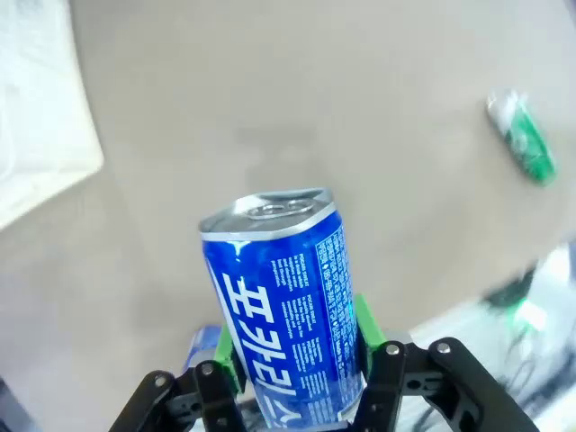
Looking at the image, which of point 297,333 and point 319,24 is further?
point 319,24

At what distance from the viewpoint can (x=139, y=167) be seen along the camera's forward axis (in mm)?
332

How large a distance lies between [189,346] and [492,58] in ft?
1.839

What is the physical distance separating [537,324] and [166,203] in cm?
71.9

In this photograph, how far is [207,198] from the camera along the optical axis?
34.7cm

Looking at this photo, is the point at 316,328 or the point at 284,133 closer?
the point at 316,328

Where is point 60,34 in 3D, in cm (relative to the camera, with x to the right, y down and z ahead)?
(-28.3, -23.1, 28.5)

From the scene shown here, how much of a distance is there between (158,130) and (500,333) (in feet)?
2.484

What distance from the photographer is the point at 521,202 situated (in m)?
0.395

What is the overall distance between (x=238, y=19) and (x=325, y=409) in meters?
0.368

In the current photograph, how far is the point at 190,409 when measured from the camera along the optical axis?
3.90 inches

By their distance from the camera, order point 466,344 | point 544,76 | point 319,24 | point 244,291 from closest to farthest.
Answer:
point 244,291 → point 319,24 → point 544,76 → point 466,344

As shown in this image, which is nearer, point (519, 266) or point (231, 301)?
point (231, 301)

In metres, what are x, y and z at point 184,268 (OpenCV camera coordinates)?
(-0.118, 0.054, 0.358)

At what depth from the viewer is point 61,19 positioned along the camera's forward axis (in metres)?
0.281

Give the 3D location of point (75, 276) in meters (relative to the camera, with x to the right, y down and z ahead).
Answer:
(-0.266, 0.069, 0.343)

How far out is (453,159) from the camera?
0.370 meters

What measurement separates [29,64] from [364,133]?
0.434 metres

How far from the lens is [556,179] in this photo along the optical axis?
1.306 feet

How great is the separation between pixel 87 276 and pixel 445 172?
1.511ft

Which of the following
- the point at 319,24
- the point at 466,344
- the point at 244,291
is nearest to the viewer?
the point at 244,291

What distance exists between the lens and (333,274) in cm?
10.0

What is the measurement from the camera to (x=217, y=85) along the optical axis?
32.6 centimetres
